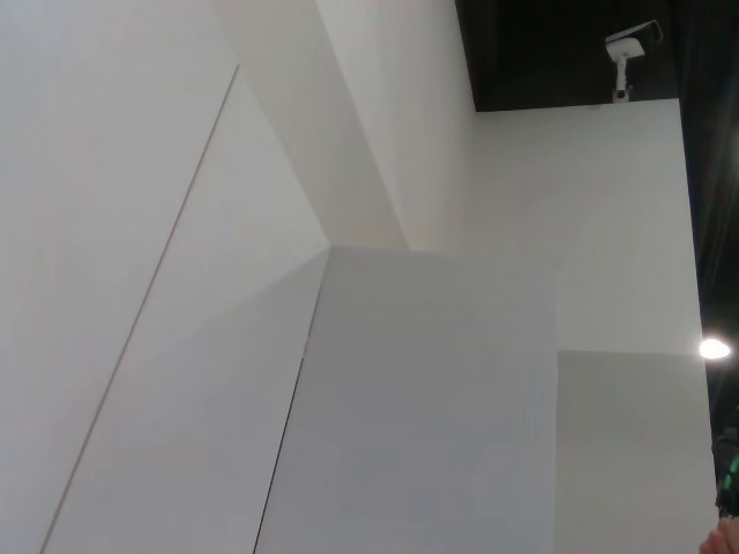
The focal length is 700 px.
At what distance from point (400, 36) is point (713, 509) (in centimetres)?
137.8

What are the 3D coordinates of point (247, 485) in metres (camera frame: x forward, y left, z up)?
(0.927, 0.150, -0.269)

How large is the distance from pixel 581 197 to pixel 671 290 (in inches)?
17.86

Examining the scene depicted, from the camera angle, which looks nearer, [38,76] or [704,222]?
[38,76]

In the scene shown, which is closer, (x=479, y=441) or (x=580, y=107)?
(x=479, y=441)

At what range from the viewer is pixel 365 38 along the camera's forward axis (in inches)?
59.92

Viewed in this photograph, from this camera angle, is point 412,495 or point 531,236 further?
point 531,236

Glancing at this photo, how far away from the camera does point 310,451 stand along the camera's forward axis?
1011mm

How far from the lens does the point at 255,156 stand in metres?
0.956

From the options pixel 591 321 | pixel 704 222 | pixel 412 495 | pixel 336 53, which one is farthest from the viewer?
pixel 704 222

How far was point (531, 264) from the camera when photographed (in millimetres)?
1146

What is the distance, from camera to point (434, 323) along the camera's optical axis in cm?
110.3

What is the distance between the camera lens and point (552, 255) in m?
2.251

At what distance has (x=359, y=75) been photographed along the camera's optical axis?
148.8 centimetres

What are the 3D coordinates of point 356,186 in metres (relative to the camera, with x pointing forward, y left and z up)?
(1.462, 0.012, 0.196)

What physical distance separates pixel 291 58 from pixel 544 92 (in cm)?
170.7

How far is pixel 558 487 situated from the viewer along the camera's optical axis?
1.822 m

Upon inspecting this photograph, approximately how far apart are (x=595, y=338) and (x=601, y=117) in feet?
3.064

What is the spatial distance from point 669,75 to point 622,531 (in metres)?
1.609

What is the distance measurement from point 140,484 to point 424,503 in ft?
1.299

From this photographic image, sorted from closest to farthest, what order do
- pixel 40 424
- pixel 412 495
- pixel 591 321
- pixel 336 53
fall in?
pixel 40 424 < pixel 412 495 < pixel 336 53 < pixel 591 321

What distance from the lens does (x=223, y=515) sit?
867mm

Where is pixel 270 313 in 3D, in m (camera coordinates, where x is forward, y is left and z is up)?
(0.996, 0.129, -0.047)
